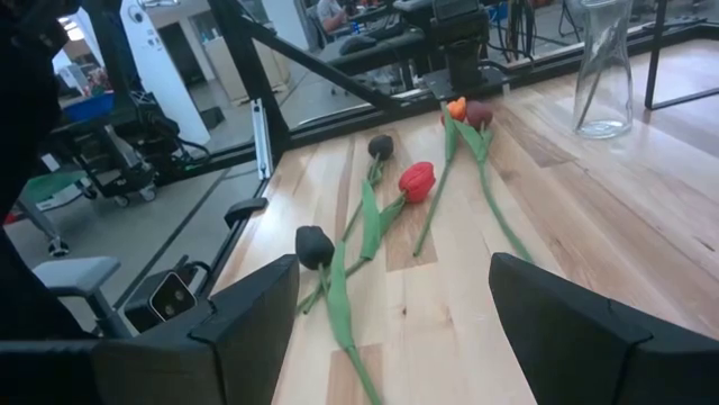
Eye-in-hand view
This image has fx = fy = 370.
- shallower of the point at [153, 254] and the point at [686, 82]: point at [686, 82]
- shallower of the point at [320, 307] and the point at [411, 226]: point at [320, 307]
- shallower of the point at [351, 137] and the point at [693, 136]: point at [693, 136]
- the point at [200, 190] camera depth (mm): 3188
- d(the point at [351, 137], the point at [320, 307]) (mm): 406
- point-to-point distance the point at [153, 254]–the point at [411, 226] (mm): 2474
